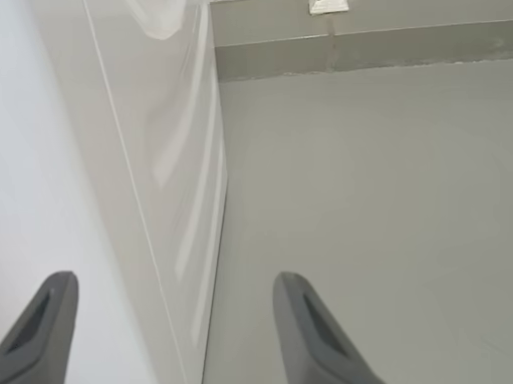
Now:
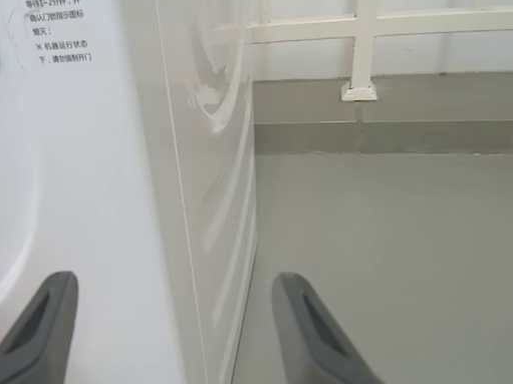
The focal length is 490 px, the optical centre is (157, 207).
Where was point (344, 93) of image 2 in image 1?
[313, 5]
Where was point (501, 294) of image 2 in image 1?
[496, 211]
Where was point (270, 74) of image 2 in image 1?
out of view
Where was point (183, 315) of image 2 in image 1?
[131, 267]
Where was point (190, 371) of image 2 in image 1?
[149, 335]
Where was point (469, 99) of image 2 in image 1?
[447, 3]
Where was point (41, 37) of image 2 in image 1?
out of view
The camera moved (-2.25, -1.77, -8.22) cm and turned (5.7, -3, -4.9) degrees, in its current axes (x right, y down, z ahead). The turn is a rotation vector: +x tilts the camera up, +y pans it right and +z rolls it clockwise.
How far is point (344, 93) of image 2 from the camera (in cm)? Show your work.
Match in image 1: (313, 5)
Lens distortion: small
Corrected for the turn = (313, 5) rotated by (-5.7, 3, 4.9) degrees = (350, 71)
Shift in y = 71 - 93 = -22 px
Pixels from centre = 71 - 207 = -136 px
Depth = (focal length · move down - pixels from centre · move ahead) / shift = (490 · (-1.77) - (-136) · (-8.22)) / (-22) = (-867.3 - 1117.92) / (-22) = -1985.22 / (-22) = 90.2 cm
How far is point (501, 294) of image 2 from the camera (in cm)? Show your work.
Match in image 1: (496, 211)
Lens distortion: too large to triangulate
Depth by eye ≈ 61.1 cm
